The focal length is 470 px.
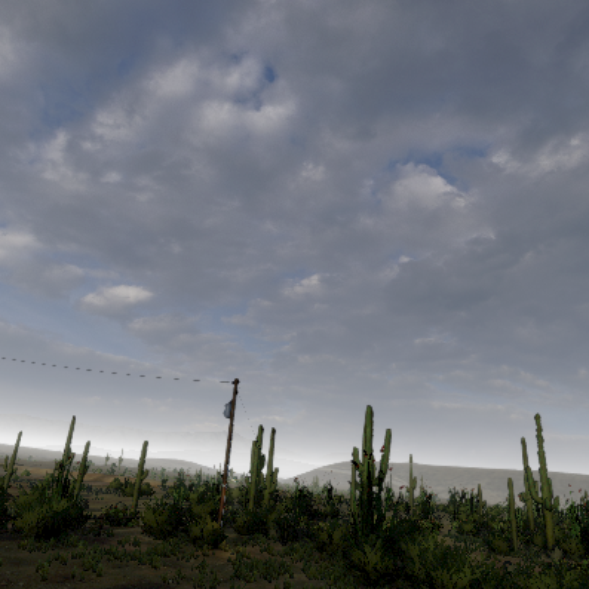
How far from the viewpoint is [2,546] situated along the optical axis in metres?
17.9

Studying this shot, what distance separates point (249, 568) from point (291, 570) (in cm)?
166

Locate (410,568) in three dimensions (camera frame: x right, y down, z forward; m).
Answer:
(4.31, 10.39, 18.12)

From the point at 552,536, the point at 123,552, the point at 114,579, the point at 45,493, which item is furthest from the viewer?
the point at 552,536

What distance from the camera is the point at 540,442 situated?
122 ft

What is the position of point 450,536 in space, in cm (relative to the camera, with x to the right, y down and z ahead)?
(1361, 2150, 4250)

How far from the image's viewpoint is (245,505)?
56.1 metres

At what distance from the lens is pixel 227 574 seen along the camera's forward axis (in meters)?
18.1

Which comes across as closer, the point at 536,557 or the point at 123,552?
the point at 123,552

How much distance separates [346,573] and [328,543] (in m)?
4.28

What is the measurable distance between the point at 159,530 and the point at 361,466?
10.8 m

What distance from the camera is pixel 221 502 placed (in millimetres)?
23312

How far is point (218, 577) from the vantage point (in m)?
17.5

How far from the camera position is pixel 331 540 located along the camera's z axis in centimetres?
2455

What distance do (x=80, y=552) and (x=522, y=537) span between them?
37475 mm

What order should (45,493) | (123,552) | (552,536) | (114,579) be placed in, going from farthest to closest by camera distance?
(552,536)
(45,493)
(123,552)
(114,579)

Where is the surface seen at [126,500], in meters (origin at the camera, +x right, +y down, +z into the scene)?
(-20.68, 25.71, 58.49)

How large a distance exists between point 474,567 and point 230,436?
13.1 metres

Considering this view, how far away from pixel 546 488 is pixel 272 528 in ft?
71.5

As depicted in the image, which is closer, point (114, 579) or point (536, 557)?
point (114, 579)

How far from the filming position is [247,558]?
70.3 ft

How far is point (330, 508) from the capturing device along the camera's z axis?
5203cm
